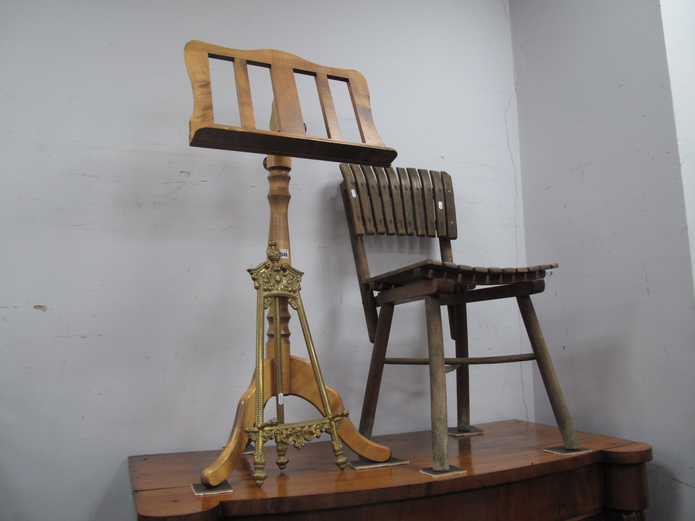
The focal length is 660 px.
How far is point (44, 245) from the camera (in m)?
1.560
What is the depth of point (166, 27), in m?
1.772
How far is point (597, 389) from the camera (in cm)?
180.1
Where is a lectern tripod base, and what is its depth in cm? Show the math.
Position in the image: (297, 390)
Edges: (203, 472), (343, 408)
Apparent size = sqrt((343 - 203)^2 + (472 - 408)^2) = 154 px
True size: about 31.6 cm
Depth = focal length * true size / apparent size = 660 * 31.6 / 154 = 135.4 cm
